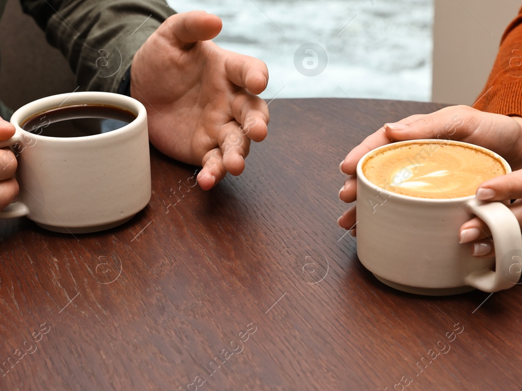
Query: Confirm or deny: the cappuccino cup located at (x=433, y=218) is wider than 5 centimetres.
Result: Yes
Query: What's the depth of the cappuccino cup located at (x=433, y=218) in this frame, in cm? No need to be exact.
Result: 59 centimetres.
Query: What's the range from the camera to the white ceramic mug located at (x=80, y=169), in cm? No need to be exact.
Result: Roughly 66 centimetres from the viewpoint.
